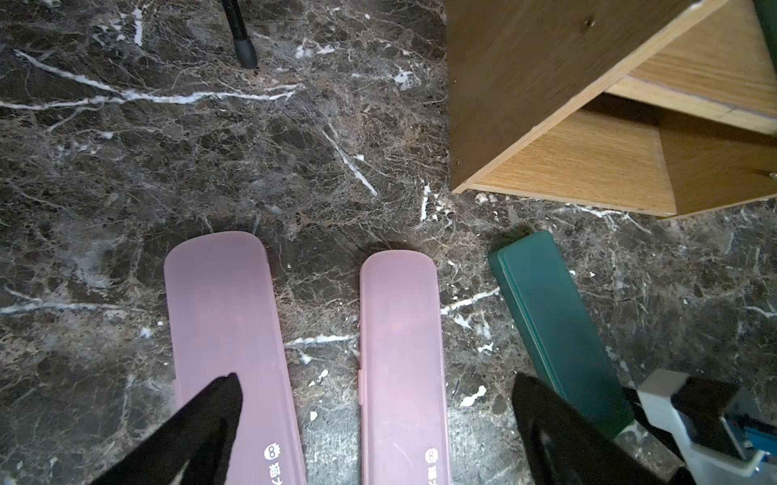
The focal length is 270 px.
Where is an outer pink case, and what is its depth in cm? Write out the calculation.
Position in the image: (403, 366)
Endpoints: (360, 370), (443, 366)
Size in pixels = √((443 - 360)² + (370 - 366)²) = 83 px
Real size ≈ 7.4 cm
Distance = focal length · real size / size in pixels = 270 · 7.4 / 83 = 24.1 cm
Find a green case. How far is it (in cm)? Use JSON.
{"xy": [573, 364], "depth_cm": 26.0}
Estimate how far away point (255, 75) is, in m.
0.279
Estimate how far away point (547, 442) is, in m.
0.081
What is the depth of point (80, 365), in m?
0.200
